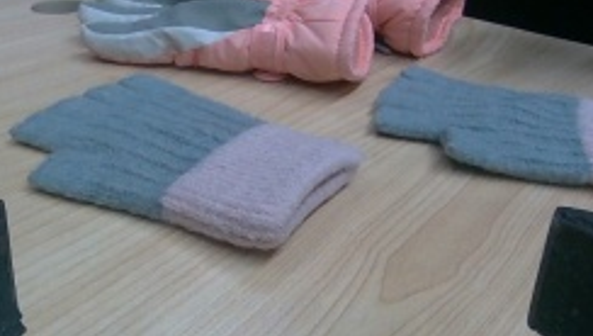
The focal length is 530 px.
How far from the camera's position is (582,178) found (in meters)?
0.262

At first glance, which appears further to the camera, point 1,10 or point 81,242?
point 1,10

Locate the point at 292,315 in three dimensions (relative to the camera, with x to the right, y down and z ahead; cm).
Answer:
(-0.1, 4.9, 17.3)

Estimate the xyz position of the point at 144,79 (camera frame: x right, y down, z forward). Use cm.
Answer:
(-8.8, -5.2, 30.0)

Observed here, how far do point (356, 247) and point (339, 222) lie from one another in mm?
16

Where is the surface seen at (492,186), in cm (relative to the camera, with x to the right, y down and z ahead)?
(8.9, 0.9, 25.9)

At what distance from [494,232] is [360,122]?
10.3 centimetres

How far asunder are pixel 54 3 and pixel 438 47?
0.332m

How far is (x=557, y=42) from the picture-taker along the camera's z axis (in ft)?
1.533

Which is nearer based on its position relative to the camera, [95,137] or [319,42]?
[95,137]

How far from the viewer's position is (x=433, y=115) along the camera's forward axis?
0.303 metres

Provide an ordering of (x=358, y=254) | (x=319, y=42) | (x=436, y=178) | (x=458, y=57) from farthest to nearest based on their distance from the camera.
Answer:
(x=458, y=57)
(x=319, y=42)
(x=436, y=178)
(x=358, y=254)

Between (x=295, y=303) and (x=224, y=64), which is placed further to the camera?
(x=224, y=64)

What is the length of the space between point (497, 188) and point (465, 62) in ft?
0.569

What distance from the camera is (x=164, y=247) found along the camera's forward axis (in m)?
0.193

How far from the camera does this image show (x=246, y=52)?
327mm

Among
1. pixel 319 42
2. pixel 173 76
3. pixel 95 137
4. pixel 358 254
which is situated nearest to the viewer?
pixel 358 254

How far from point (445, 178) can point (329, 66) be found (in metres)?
0.100

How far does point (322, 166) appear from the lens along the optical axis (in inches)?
8.79

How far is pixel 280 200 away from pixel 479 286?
0.078 m

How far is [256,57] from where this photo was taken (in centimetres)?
32.7

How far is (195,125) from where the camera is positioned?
25.8 centimetres

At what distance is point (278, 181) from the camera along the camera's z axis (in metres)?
0.214
